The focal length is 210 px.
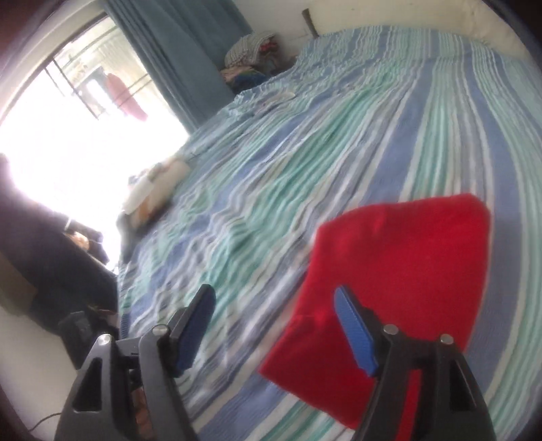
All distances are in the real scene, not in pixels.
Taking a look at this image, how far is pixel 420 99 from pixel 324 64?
30.66 inches

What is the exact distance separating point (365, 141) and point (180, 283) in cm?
40.7

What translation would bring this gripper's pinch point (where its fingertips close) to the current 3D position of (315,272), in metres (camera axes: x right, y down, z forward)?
(0.045, 0.006, 0.088)

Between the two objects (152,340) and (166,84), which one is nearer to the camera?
(152,340)

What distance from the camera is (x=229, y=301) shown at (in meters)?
0.258

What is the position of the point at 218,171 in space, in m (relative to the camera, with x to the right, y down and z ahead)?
(-0.138, -0.158, 0.506)

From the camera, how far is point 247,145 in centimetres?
52.3

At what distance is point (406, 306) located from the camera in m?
0.157

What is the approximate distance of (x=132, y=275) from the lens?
0.422 m

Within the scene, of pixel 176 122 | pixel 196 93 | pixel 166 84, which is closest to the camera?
pixel 166 84

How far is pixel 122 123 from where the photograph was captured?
1.466 meters

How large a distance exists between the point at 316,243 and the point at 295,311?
0.274 feet

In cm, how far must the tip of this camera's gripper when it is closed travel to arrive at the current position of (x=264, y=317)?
11.4

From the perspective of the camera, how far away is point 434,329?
126mm

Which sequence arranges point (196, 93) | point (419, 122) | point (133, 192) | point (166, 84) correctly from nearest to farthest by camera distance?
point (419, 122)
point (133, 192)
point (166, 84)
point (196, 93)

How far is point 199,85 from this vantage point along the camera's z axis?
4.326ft

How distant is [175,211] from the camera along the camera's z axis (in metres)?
0.492

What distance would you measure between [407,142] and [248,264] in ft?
1.065

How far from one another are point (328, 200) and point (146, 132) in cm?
213.9

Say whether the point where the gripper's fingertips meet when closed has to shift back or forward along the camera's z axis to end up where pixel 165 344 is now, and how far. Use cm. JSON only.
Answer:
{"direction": "back", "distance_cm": 5.9}

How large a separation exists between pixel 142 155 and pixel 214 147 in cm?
167.9

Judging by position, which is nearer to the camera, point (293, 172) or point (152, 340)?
point (152, 340)

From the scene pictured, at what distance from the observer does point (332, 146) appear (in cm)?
35.4

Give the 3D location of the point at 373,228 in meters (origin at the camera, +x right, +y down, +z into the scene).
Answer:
(0.114, -0.005, 0.215)

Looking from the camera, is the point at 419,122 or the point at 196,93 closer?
the point at 419,122

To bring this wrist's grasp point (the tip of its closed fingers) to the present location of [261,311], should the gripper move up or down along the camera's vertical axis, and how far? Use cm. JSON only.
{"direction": "down", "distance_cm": 5.5}

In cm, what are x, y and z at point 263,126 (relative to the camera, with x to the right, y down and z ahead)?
(-2.9, -32.1, 56.7)
